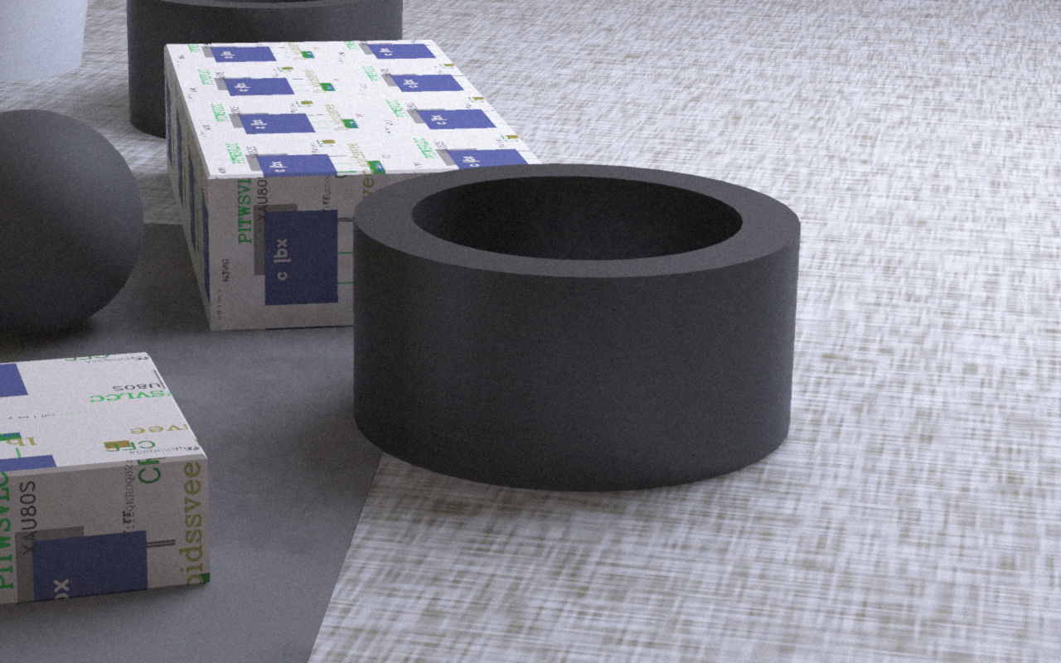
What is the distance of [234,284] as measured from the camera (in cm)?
62.2

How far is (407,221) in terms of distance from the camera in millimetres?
549

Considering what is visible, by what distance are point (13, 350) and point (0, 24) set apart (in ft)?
1.11

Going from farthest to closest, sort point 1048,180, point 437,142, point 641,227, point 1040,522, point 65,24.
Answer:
point 65,24
point 1048,180
point 437,142
point 641,227
point 1040,522

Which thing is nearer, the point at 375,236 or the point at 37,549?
the point at 37,549

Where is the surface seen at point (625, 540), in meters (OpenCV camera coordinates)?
(0.019, 0.043, 0.499)

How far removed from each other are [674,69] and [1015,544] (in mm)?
498

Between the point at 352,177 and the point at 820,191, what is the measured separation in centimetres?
21.5

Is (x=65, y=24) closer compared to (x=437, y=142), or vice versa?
(x=437, y=142)

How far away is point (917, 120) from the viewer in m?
0.89

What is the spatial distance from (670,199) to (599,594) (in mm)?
143

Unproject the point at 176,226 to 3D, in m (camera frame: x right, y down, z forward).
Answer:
(-0.105, -0.031, 0.725)

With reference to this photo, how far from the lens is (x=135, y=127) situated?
853 mm

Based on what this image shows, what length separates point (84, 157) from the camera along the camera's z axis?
1.969 ft

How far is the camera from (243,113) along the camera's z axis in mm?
682

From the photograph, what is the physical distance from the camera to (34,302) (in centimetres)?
59.9

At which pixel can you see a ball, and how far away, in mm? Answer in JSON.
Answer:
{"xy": [62, 221], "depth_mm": 592}

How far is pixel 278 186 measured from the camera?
61.7 centimetres
